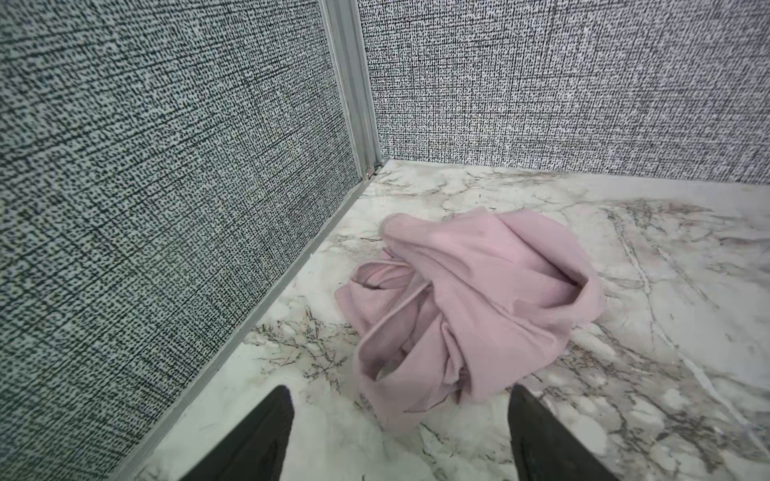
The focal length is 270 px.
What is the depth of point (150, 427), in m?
0.262
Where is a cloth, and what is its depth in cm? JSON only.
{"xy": [479, 292], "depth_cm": 19.3}
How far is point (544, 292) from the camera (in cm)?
19.3
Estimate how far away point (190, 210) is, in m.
0.271
